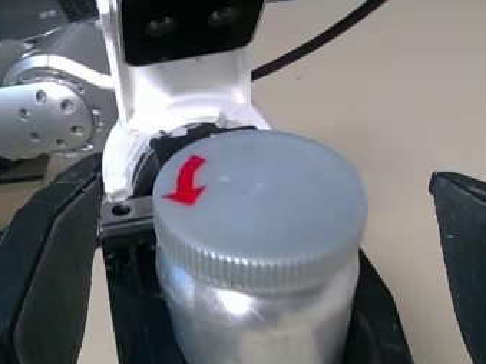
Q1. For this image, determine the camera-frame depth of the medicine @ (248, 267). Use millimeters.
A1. 124 mm

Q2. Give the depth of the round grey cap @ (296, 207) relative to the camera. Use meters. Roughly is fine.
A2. 0.13 m

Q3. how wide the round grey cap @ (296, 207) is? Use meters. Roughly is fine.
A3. 0.05 m

